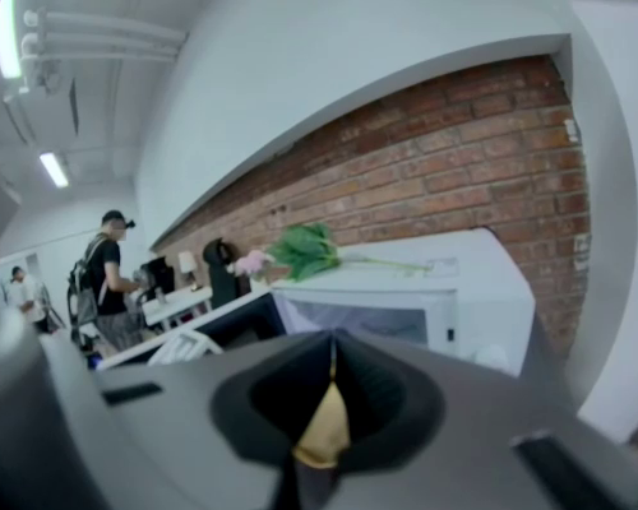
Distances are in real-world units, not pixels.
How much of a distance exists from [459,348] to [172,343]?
326mm

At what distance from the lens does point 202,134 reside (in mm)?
845

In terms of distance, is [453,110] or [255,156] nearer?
[453,110]

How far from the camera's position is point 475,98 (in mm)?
310

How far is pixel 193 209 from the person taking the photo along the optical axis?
1290mm

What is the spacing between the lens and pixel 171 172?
1278mm

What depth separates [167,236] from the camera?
7.598 ft

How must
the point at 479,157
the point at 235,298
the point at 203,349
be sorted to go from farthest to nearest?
the point at 235,298, the point at 479,157, the point at 203,349

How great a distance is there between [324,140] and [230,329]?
634 mm

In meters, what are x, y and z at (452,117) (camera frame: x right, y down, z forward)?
(0.354, -0.361, 0.366)

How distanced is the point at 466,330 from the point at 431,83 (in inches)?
23.76

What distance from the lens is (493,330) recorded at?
0.152 m

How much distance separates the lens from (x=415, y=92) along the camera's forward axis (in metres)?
0.391

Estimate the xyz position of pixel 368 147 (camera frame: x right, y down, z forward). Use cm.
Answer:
(15.2, -33.7, 53.1)

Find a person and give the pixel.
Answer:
[111,286]

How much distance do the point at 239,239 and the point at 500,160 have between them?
124.3cm

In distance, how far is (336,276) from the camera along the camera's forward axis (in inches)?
13.74

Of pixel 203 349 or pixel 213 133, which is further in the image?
pixel 213 133
